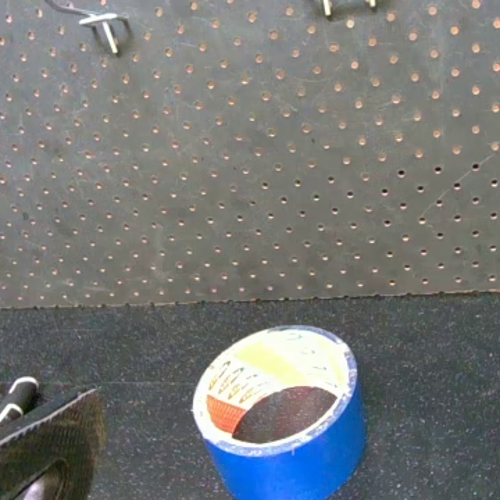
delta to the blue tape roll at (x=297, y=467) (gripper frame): Left by 1.0 centimeters, down by 11.4 centimeters, forward by 6.6 centimeters
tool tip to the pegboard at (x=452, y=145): 25.4 centimeters
